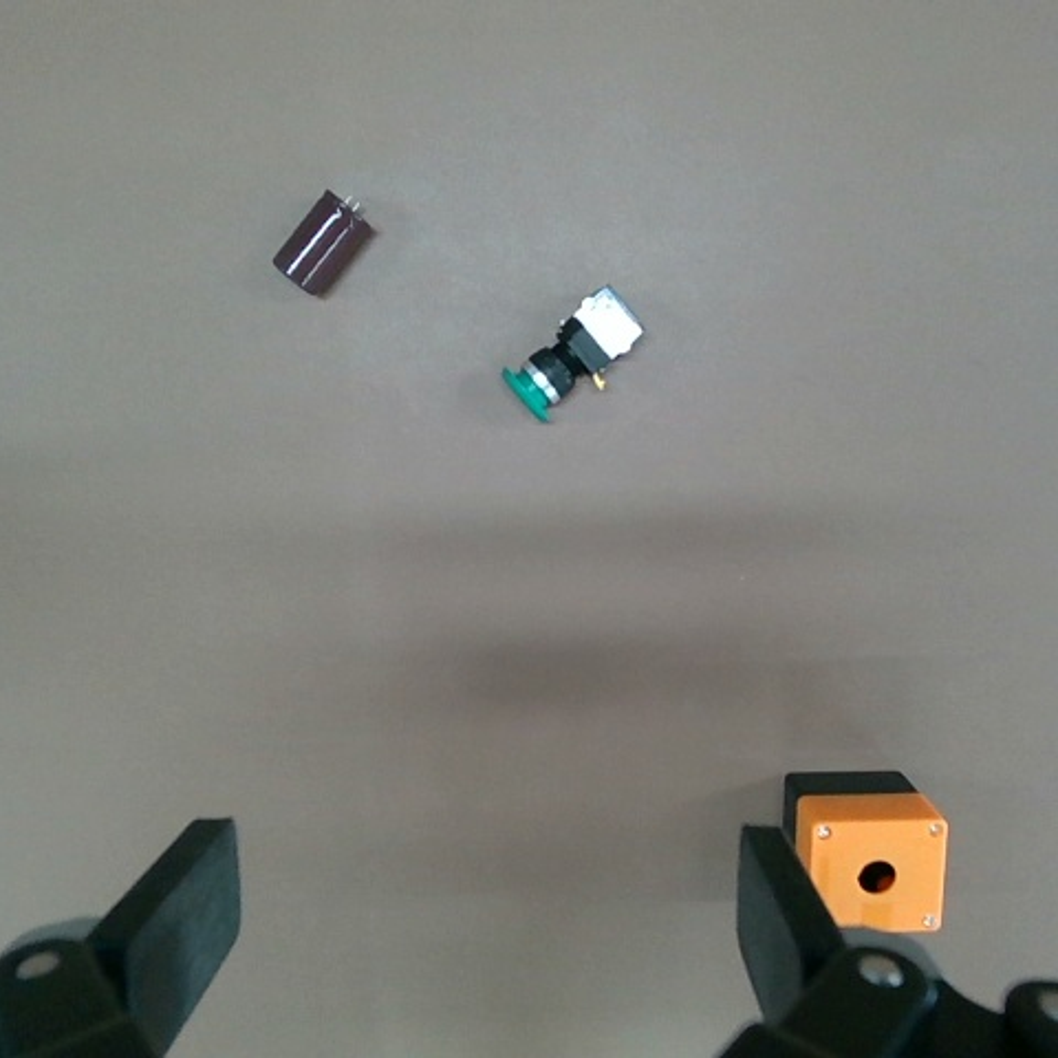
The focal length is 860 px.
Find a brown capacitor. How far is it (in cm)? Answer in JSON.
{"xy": [333, 232], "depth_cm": 46.4}
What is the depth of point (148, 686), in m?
0.537
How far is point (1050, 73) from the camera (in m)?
0.465
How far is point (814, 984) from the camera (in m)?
0.105
